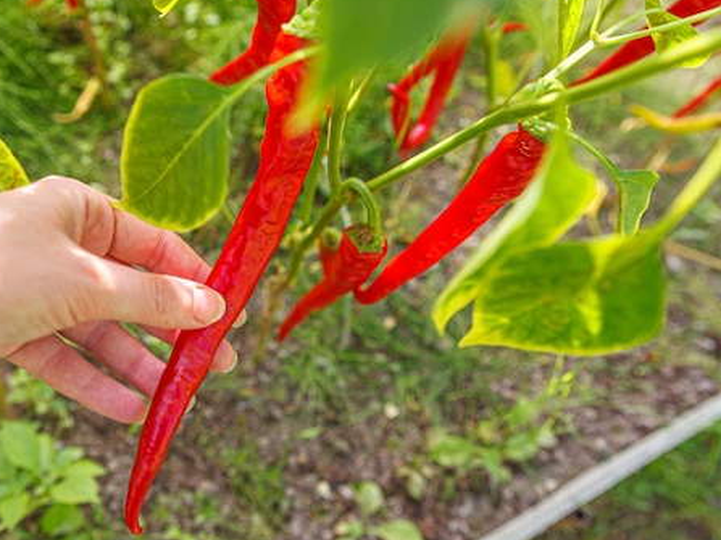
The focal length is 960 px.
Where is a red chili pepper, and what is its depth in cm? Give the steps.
Pixel: (231, 266)
Opposite edges: (129, 527), (304, 44)
Span in pixels = √((304 − 129)² + (527 − 44)²) = 514 px
Real span ≈ 20.0 cm
Distance = focal length × real span ÷ span in pixels = 960 × 20.0 ÷ 514 = 37.4 cm
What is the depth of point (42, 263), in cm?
31.8
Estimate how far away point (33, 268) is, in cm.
31.6
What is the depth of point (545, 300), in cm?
24.7
